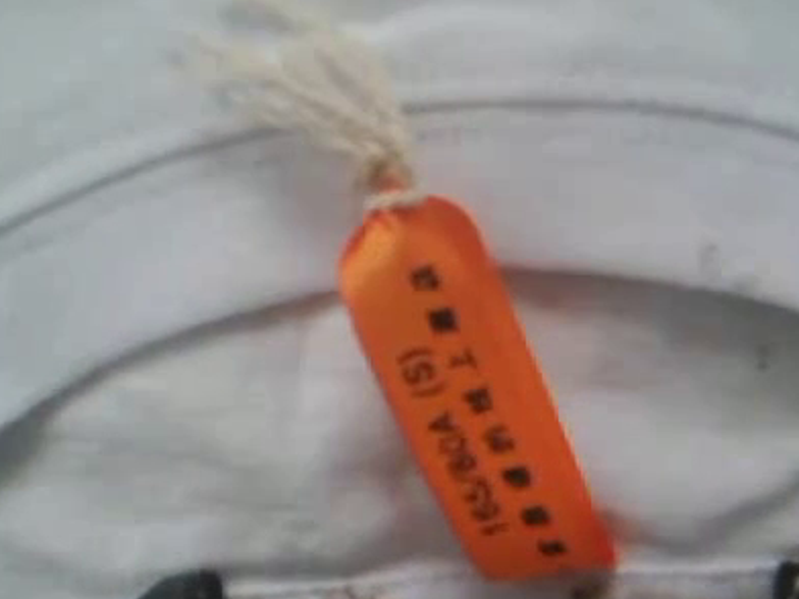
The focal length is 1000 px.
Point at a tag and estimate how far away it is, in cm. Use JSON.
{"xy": [441, 335], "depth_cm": 10.3}
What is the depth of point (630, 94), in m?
0.106
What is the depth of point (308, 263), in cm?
11.1
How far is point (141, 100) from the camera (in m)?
0.106
